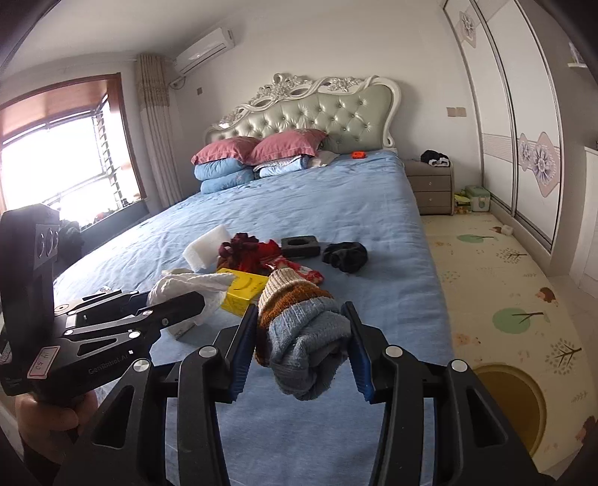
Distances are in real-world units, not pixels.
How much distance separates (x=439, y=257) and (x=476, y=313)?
47.4 centimetres

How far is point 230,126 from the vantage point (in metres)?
2.164

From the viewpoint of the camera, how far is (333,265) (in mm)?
345

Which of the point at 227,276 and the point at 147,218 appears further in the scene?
the point at 147,218

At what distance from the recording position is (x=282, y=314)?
9.8cm

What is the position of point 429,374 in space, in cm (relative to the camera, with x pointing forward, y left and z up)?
(6.3, -4.7, -4.4)

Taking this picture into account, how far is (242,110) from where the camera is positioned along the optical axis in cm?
205.2

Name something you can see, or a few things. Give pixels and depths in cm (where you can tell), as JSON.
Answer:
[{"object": "grey two-drawer nightstand", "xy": [430, 187], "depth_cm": 154.4}, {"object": "cream tree-patterned floor mat", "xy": [505, 299]}, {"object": "wrinkled blue sheet", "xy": [336, 194], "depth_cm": 75.3}]

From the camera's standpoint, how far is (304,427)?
0.140 m

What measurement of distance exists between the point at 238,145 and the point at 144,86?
1555 mm

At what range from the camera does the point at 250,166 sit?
184.3 centimetres

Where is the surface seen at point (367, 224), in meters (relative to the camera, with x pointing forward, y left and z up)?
(0.488, -0.153, 0.060)

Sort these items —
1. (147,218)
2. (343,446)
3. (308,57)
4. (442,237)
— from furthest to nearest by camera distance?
(147,218) → (308,57) → (442,237) → (343,446)

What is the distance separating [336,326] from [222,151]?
2.057m

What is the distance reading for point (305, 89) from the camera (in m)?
1.755

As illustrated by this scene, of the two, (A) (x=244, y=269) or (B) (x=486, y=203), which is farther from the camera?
(B) (x=486, y=203)

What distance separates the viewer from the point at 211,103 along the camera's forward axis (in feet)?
7.045

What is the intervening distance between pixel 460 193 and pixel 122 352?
230.9cm
